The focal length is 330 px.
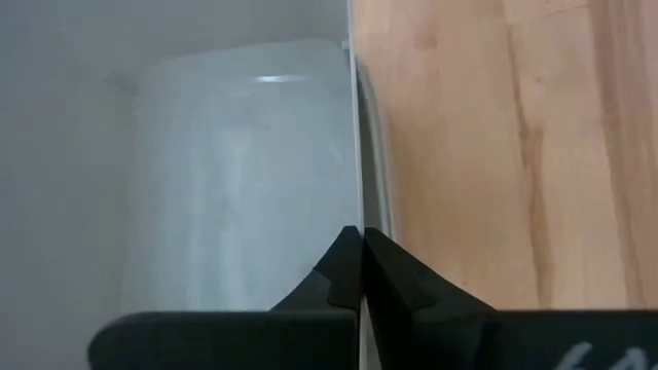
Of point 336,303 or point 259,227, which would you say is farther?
point 259,227

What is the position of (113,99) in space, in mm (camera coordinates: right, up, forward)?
(-153, 63, 232)

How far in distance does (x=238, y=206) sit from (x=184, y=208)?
0.138ft

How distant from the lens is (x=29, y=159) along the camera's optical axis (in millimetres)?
186

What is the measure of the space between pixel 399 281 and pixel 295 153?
0.16m

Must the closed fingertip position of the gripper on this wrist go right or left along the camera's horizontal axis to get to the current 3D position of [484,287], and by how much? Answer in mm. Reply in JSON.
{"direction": "right", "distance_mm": 96}

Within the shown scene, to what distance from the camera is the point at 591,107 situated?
20.8 centimetres

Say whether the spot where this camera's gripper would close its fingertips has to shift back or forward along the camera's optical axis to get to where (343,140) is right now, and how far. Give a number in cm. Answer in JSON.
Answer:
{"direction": "forward", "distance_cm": 10.5}

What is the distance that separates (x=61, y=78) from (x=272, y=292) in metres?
0.19

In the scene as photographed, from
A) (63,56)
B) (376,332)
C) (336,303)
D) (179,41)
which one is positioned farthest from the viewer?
(179,41)

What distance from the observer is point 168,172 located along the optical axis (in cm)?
24.1

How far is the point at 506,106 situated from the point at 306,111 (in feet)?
0.45

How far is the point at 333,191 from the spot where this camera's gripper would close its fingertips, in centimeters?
10.6

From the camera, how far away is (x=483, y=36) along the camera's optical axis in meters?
0.23

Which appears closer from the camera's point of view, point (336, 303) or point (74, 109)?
point (336, 303)

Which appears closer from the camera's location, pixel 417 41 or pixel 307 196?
pixel 307 196

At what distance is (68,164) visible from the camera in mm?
205

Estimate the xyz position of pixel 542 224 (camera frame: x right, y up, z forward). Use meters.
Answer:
(0.139, -0.024, 0.217)

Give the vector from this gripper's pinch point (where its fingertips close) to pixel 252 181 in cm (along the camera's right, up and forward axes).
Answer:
(-6.4, 2.4, 11.8)

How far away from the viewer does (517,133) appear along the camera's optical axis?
0.22 meters

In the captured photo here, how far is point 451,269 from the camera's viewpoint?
0.778ft

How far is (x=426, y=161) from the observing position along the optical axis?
24.4 cm

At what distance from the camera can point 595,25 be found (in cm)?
20.7

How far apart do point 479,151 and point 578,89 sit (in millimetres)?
69

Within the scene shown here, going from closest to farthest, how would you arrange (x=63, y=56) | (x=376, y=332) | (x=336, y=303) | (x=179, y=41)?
(x=336, y=303) → (x=376, y=332) → (x=63, y=56) → (x=179, y=41)

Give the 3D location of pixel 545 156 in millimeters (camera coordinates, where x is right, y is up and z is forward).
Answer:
(141, 21, 217)

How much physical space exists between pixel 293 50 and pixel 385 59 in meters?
0.07
